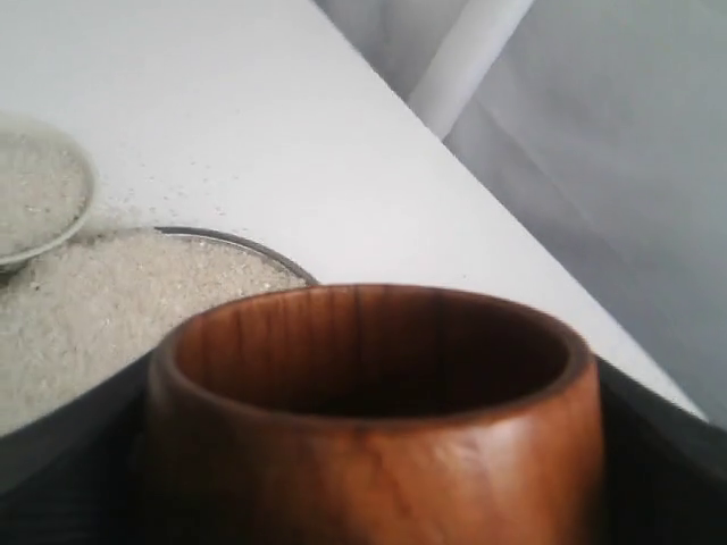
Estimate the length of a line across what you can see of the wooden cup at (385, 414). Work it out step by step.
Physical size ≈ 6.8 cm
Endpoints: (147, 414), (600, 414)
Size in pixels = 600 - 147 = 453 px
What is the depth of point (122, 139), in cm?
47.0
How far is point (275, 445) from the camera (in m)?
0.07
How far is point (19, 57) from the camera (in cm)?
48.5
